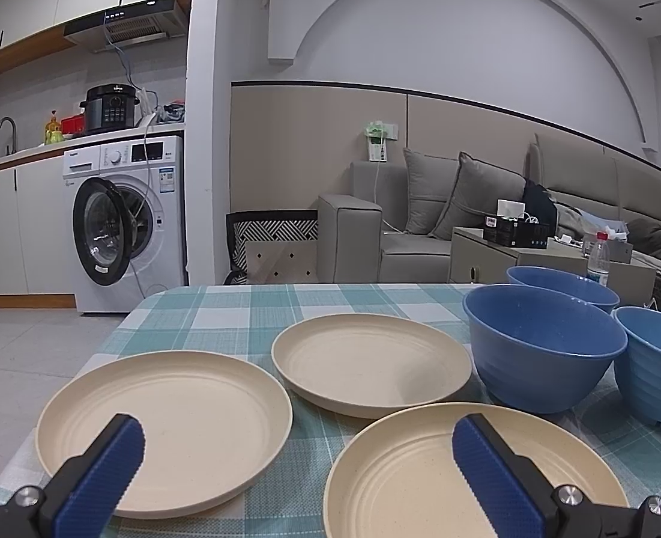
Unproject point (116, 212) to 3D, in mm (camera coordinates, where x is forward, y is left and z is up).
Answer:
(1390, 916, 267)

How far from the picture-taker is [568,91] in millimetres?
2178

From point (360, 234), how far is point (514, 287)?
3.514ft

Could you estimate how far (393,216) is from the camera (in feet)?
6.779

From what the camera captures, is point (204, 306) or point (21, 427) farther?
point (21, 427)

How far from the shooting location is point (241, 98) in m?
1.975

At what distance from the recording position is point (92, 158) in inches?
55.21

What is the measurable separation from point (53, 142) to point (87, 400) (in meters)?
1.964

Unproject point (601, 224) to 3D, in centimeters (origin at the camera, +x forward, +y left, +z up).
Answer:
(181.4, -167.8, 32.2)

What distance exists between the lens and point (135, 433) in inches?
3.61

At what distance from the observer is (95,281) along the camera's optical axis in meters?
1.423

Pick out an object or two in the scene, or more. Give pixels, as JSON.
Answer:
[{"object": "dark bowl", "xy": [543, 345]}]

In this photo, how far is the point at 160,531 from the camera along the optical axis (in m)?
0.155

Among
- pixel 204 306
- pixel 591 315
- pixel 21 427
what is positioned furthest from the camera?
pixel 21 427

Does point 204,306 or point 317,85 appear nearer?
point 204,306

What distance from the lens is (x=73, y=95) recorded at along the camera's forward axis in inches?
71.18

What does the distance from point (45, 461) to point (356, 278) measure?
136.4cm

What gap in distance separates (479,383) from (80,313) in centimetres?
191.8
